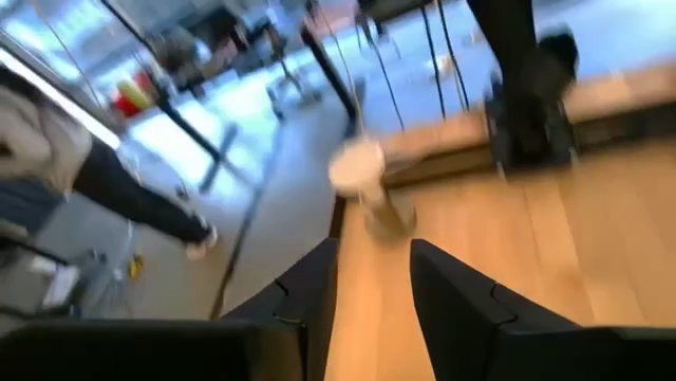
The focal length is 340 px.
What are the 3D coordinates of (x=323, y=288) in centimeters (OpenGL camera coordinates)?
(-0.4, -2.0, -7.3)

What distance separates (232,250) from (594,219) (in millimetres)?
2058

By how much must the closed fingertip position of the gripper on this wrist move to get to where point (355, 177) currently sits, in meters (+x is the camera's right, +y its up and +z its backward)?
(0.012, 0.044, -0.413)

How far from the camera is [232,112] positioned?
355.1 cm

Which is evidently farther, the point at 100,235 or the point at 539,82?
the point at 100,235

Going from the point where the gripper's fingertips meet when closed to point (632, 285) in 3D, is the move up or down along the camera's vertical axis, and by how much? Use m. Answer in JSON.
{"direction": "down", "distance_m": 0.093}

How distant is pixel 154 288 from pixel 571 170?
257.3 centimetres

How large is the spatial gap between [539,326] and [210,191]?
2984mm

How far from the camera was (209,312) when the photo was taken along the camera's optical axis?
195.4 cm

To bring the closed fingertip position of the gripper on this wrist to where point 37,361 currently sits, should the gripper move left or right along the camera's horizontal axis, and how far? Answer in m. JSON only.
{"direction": "left", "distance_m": 0.042}

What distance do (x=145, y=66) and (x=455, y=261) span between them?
109.45 inches

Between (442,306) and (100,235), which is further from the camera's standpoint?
(100,235)

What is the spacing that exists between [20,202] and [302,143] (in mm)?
3532

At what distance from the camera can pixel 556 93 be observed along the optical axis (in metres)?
0.490

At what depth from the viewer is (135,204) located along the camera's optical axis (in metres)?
1.915

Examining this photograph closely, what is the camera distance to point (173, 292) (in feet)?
7.349

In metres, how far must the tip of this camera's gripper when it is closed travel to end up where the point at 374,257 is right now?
0.520

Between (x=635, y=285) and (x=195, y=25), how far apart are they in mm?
2487

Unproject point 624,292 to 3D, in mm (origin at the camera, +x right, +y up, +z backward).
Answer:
(347, -121, -414)

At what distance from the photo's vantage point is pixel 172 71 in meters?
2.393

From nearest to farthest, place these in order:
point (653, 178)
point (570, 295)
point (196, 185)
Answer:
point (570, 295) → point (653, 178) → point (196, 185)

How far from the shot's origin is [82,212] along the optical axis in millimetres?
3855

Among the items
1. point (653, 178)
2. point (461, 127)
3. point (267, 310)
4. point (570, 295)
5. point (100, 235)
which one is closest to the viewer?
point (267, 310)

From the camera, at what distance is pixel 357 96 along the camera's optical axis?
2.516 m

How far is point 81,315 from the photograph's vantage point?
2585 mm

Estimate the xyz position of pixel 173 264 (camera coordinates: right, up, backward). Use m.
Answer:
(-1.202, -0.502, -2.442)
